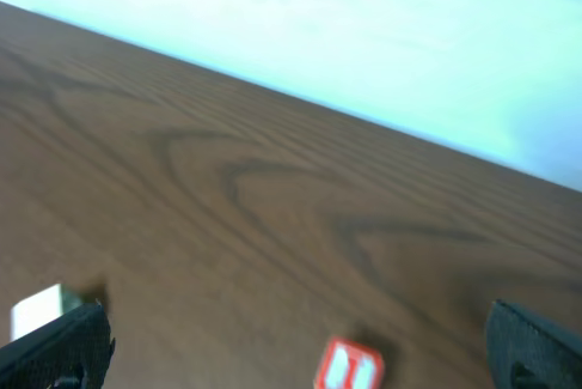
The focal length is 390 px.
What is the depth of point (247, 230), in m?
0.298
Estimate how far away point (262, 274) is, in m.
0.276
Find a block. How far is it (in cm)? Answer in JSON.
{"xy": [349, 374], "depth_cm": 20.6}
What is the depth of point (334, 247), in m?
0.279
